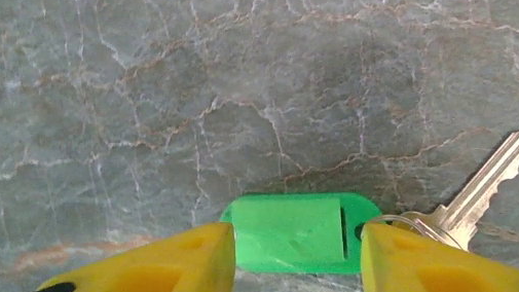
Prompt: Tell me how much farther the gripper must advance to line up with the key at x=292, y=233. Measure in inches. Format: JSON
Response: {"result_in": 0.5}

